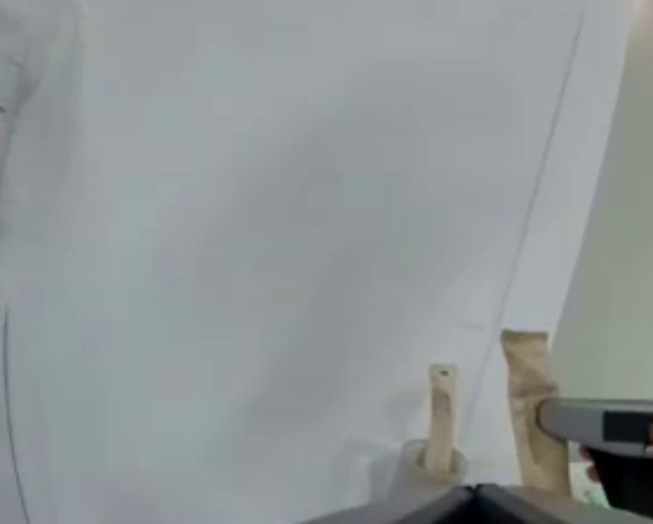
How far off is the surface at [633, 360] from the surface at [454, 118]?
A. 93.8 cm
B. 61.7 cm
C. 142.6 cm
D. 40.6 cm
B. 61.7 cm
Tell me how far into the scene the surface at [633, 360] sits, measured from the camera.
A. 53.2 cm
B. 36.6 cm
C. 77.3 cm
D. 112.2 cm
A. 53.2 cm
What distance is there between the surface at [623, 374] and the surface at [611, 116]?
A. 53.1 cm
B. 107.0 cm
A. 53.1 cm
